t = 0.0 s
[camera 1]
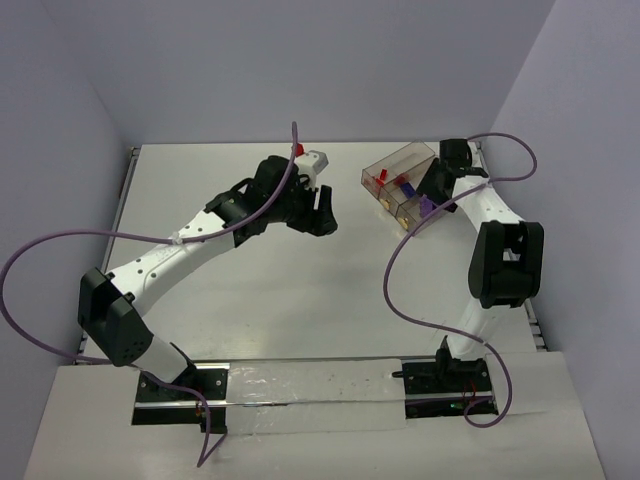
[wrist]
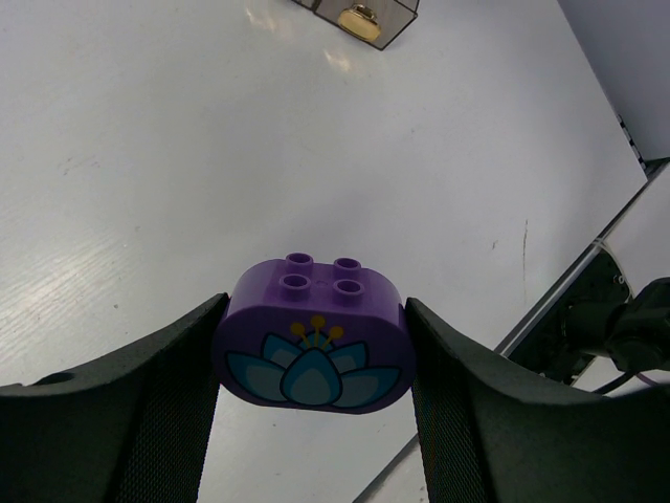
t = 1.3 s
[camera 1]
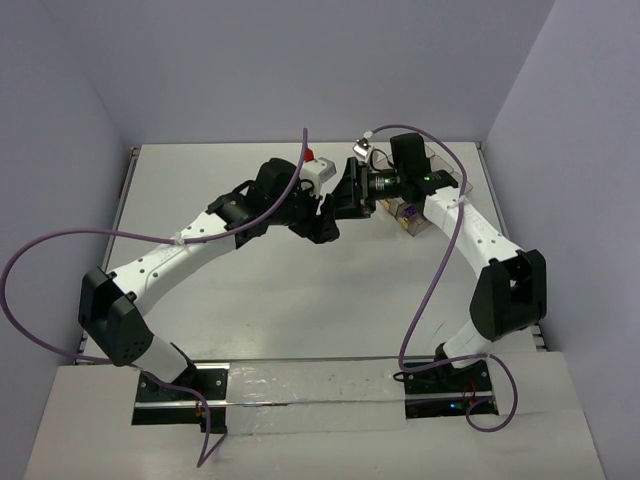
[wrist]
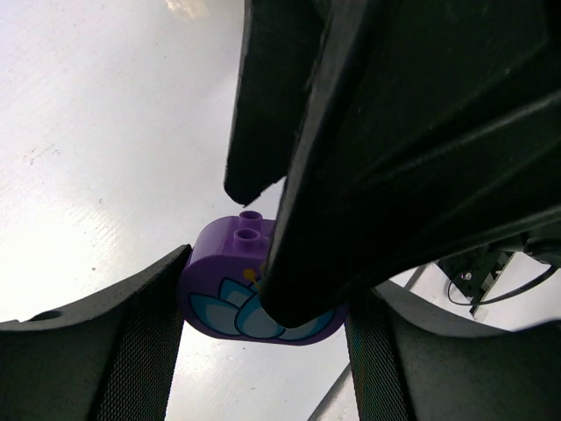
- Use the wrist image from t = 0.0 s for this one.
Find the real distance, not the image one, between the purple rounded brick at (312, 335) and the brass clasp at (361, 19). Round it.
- approx. 33 cm
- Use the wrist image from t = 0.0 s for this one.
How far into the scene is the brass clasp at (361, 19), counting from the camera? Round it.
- approx. 36 cm
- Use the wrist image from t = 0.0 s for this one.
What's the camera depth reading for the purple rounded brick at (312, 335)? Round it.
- approx. 12 cm
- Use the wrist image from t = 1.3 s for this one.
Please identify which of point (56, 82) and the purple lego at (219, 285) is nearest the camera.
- the purple lego at (219, 285)
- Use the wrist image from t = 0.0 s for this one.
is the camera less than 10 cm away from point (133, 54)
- no
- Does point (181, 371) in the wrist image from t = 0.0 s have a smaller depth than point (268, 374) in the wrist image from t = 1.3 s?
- yes
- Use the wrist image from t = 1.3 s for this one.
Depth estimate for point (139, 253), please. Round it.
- approx. 33 cm
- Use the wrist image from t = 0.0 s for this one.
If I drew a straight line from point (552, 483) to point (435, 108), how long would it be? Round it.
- approx. 43 cm
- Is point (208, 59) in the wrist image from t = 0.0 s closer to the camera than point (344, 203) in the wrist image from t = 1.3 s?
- no
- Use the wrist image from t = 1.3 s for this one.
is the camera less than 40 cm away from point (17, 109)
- yes
